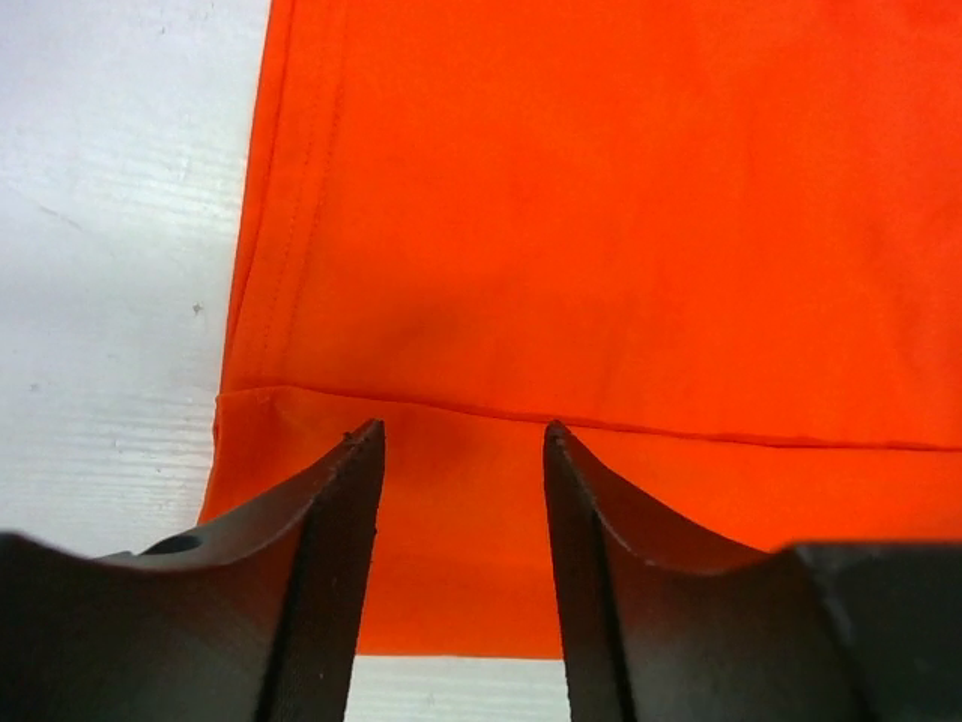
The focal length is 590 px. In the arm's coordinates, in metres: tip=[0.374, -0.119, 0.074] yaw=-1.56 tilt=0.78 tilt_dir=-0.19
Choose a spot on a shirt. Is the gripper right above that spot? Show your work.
Shirt: pixel (632, 226)
Going straight down, the gripper lands at: (432, 421)
Offset right in the picture ≈ 0.072 m
Offset up in the picture ≈ 0.070 m
Picture right, in the arm's axes = (cos(yaw), sin(yaw)) = (cos(-1.56), sin(-1.56)) = (0.011, -1.000)
Picture up, in the arm's axes = (-sin(yaw), cos(yaw)) = (1.000, 0.011)
Move = offset right × picture right + offset up × picture up = 0.072 × (0.011, -1.000) + 0.070 × (1.000, 0.011) = (0.071, -0.071) m
Goal = tip + move = (0.374, -0.119) + (0.071, -0.071) = (0.445, -0.190) m
Length of the move = √(0.071² + (-0.071)²) = 0.100 m
Lined up (within 0.02 m)? 0.100 ≥ 0.02, so no
